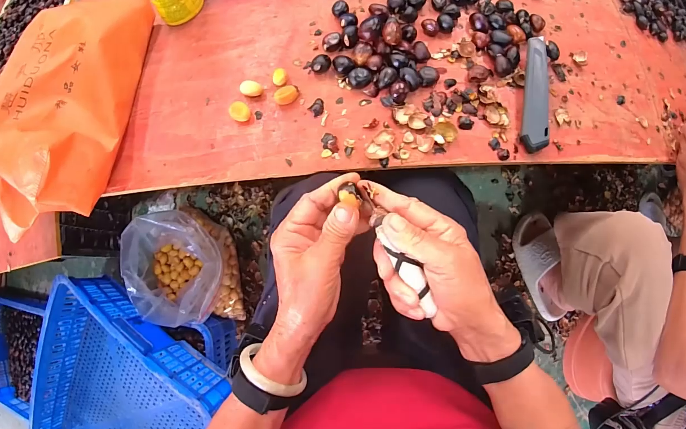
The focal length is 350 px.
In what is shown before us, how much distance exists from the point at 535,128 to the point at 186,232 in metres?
0.532

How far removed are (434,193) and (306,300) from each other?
0.613 feet

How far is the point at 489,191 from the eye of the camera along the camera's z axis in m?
0.738

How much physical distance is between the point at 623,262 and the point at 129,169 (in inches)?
23.22

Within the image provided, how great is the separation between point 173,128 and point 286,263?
23.2cm

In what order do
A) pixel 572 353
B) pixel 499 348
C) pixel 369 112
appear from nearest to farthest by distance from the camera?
pixel 499 348, pixel 369 112, pixel 572 353

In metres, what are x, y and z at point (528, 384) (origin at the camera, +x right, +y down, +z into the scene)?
(0.166, 0.154, 0.253)

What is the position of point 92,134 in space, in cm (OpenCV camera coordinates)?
(-31.0, -9.8, 33.8)

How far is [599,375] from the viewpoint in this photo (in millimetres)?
556

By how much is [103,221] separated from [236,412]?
0.625 m

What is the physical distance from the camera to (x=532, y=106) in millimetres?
333

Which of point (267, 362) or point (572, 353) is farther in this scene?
point (572, 353)

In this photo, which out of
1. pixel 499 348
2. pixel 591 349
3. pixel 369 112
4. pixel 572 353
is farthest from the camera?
pixel 572 353

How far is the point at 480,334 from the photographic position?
0.253 meters

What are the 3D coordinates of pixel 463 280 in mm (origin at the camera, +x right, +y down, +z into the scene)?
(88, 48, 241)

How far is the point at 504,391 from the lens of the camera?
264mm

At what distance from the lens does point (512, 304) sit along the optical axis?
287 millimetres

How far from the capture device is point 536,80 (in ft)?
1.089

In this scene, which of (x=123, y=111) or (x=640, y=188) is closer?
(x=123, y=111)

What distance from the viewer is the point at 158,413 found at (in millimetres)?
563

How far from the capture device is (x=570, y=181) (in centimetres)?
70.3

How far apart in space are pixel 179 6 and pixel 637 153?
2.103ft

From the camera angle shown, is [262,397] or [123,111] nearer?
[262,397]
